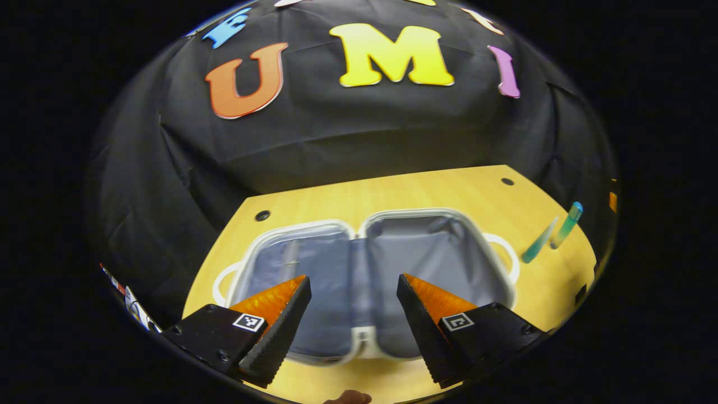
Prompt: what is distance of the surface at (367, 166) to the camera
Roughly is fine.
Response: Roughly 57 centimeters.

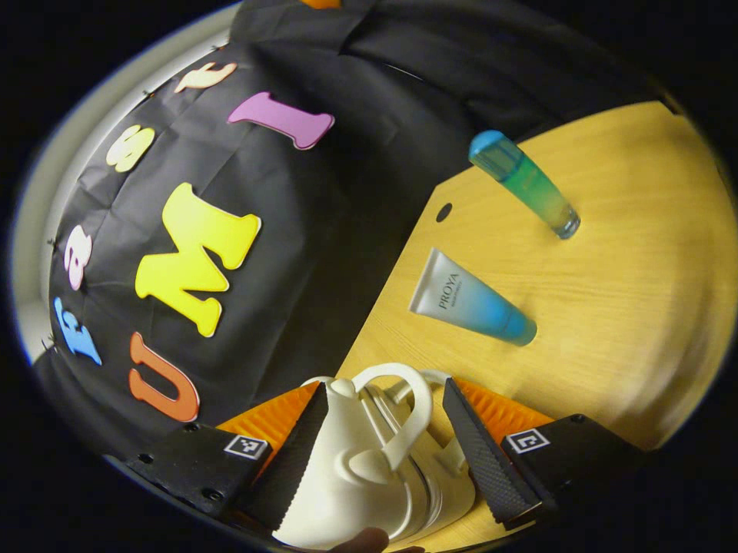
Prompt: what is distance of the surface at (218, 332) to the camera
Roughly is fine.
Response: Roughly 49 centimeters.

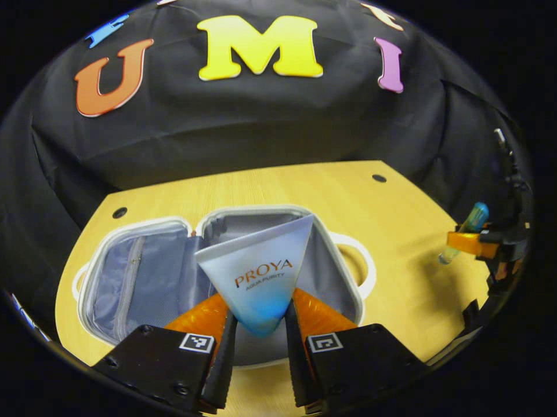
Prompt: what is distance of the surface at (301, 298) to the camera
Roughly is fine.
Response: Roughly 12 centimeters.

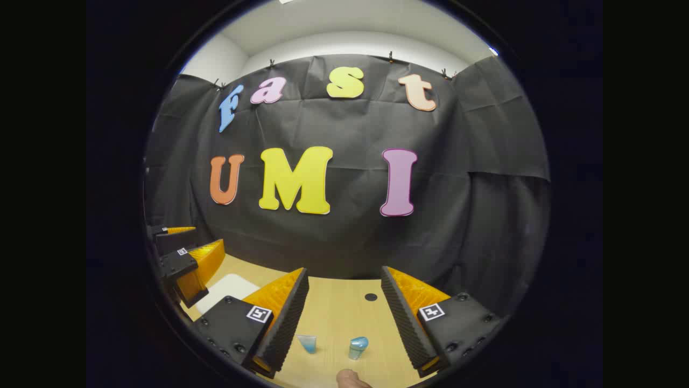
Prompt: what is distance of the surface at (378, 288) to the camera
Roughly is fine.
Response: Roughly 73 centimeters.

